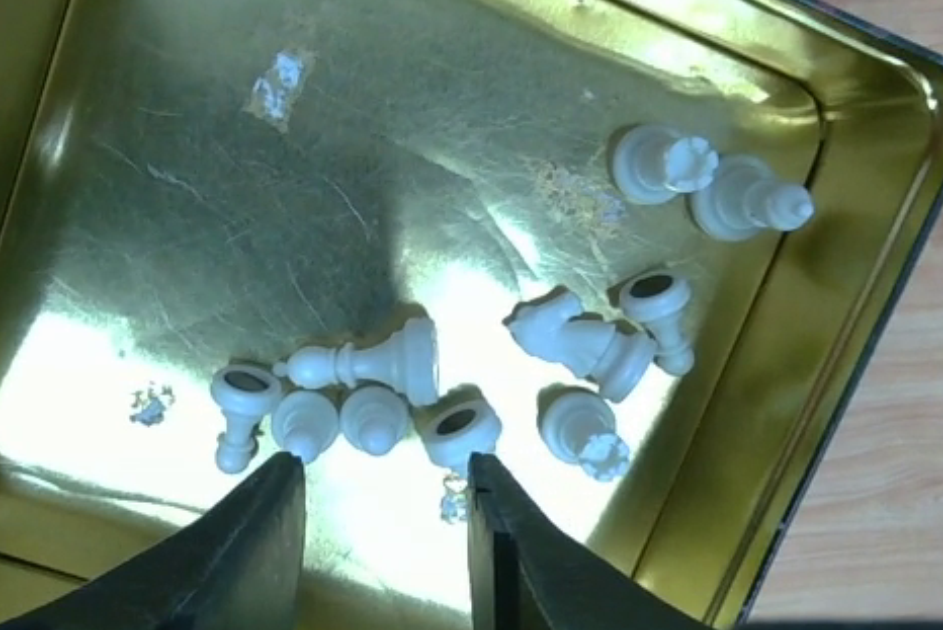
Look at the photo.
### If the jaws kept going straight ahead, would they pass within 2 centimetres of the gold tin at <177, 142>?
No.

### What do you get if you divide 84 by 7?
Dividing 84 by 7 gives 12.

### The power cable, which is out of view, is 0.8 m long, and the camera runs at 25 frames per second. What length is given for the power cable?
The power cable is given as 0.8 m long.

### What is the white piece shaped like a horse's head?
A chess knight

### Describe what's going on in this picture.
A gripper with two dark fingers is reaching over a shiny, scratched gold-coloured tray. White chess pieces are scattered inside it, some standing and some lying on their sides. A pale wood-grain surface shows beyond the tray's edge.

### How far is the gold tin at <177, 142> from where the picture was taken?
19.1 centimetres.

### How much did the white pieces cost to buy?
The photo doesn't show what they cost, so I can't tell.

